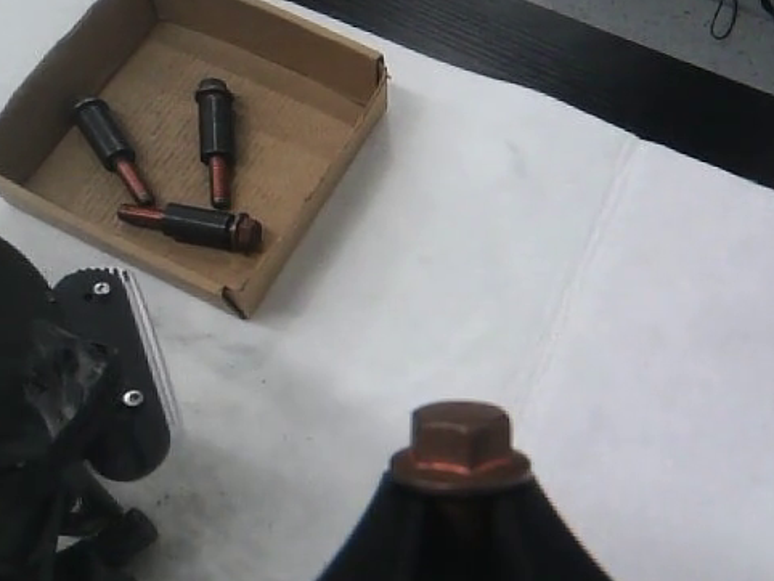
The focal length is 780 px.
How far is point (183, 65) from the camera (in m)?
0.459
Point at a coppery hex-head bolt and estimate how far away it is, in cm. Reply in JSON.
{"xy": [460, 455], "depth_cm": 10.7}
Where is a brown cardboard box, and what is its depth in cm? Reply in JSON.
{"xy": [166, 29], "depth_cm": 46.8}
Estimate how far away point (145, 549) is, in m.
0.362
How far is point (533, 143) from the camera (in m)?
0.443
